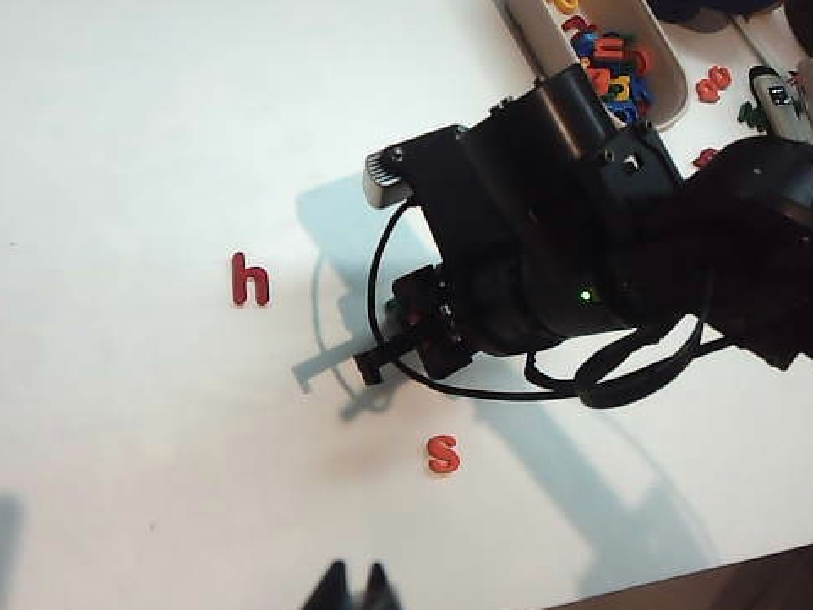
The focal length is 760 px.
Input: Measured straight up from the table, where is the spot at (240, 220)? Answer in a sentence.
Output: Relative to the table, the height of the spot at (240, 220) is 0.0 cm.
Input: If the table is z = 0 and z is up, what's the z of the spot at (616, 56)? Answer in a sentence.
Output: Measured up from the table, the spot at (616, 56) is at 2.5 cm.
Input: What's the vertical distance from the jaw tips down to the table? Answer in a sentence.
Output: To bring its tips level with the table, the hand must descend 34.2 cm.
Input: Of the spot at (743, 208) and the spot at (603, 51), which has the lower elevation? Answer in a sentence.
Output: The one that's lower is the spot at (603, 51).
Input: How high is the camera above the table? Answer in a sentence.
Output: The camera is 43.7 cm above the table.
